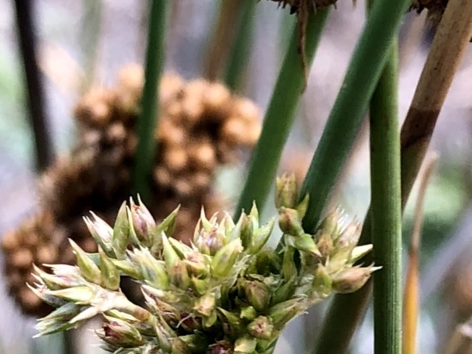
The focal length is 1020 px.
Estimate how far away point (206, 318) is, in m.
0.069
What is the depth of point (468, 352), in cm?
9.5
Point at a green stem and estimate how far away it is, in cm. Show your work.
Pixel: (280, 114)
Opposite edges: (238, 215), (320, 10)
Apparent size = sqrt((320 - 238)^2 + (215 - 10)^2) = 221 px
Physical size ≈ 1.7 cm
Distance from the camera = focal length * physical size / apparent size = 1020 * 1.7 / 221 = 7.8 cm
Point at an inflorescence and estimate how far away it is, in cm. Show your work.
Pixel: (202, 295)
Opposite edges: (39, 324), (371, 265)
Apparent size = sqrt((371 - 39)^2 + (324 - 265)^2) = 337 px
Physical size ≈ 2.3 cm
Distance from the camera = focal length * physical size / apparent size = 1020 * 2.3 / 337 = 7.0 cm
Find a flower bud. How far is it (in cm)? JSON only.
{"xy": [121, 232], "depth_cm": 7.3}
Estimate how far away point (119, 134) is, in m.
0.116
